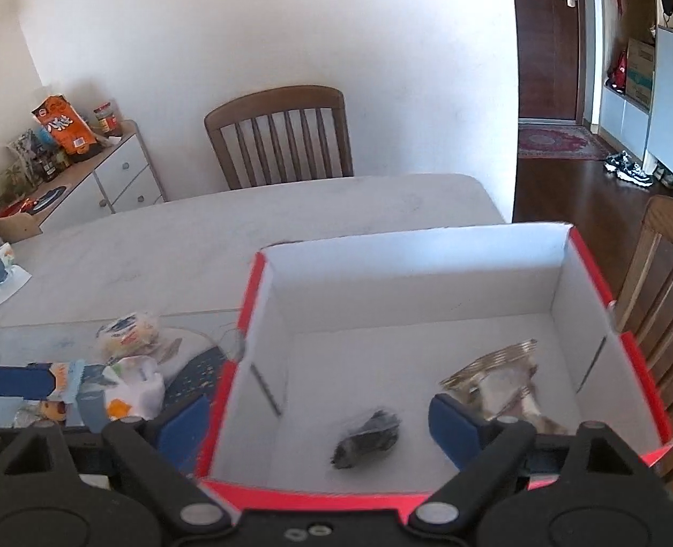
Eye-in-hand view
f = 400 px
Q1. Point to the cluttered sideboard, then give the depth in centimeters.
A1. 78,176, 97.1 cm

Q2. How much distance separates the camera from the red box at 596,333? Reply in plain English.
A2. The red box at 596,333 has a depth from the camera of 25.4 cm.

Q3. Is a crumpled brownish packet visible?
A3. yes

